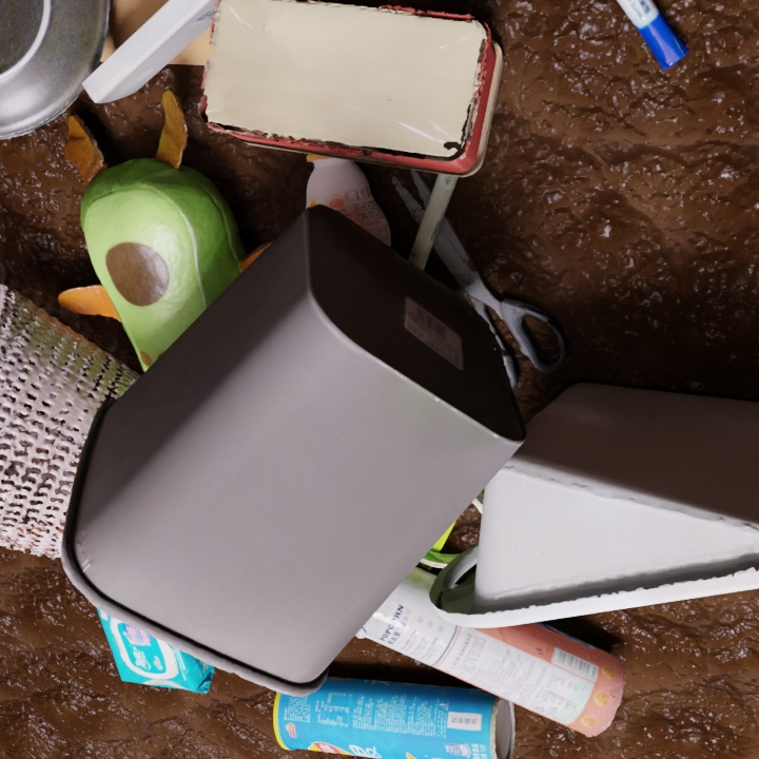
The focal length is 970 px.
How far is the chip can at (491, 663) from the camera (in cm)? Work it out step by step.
Opposite edges: (383, 601), (620, 704)
True size across the view ~ 20.6 cm
Size in the image = sqrt((620 - 383)**2 + (704 - 601)**2) = 258 px
Distance = focal length * true size / size in the image = 970 * 20.6 / 258 = 77.4 cm
